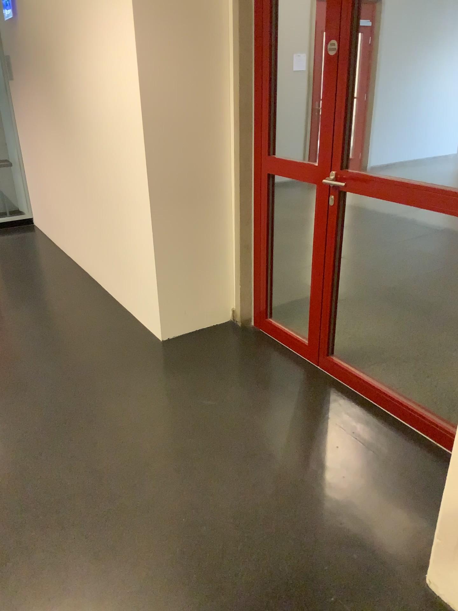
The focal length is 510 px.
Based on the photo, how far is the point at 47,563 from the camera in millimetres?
1723

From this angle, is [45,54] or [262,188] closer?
[262,188]

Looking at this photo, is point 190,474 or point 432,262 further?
point 432,262

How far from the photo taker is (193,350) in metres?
3.05

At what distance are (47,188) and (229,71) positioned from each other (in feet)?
8.86

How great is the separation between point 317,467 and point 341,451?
15 cm

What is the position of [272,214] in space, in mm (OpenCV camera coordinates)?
(261, -498, 3000)

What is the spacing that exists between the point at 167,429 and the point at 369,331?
1.52 metres

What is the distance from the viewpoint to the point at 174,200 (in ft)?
9.49

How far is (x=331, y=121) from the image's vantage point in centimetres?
231

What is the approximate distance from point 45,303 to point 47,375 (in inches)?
41.8

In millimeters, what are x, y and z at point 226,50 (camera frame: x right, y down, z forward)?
(-7, -1312, 2670)

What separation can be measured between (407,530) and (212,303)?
1.84 metres

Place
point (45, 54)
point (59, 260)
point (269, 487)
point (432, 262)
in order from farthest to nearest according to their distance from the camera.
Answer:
point (59, 260) > point (432, 262) > point (45, 54) > point (269, 487)

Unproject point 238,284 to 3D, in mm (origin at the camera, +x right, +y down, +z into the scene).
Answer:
(68, -96, 3270)

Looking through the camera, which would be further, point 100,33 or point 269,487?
point 100,33

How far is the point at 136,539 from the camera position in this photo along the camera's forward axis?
1.80m

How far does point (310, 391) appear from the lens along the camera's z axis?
2.64 metres

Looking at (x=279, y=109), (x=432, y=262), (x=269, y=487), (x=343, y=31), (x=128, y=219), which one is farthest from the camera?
(x=432, y=262)

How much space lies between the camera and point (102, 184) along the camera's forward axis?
11.2 feet

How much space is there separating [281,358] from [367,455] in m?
0.89

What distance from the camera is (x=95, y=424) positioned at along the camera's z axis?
241 centimetres

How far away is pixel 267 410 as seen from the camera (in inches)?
98.4
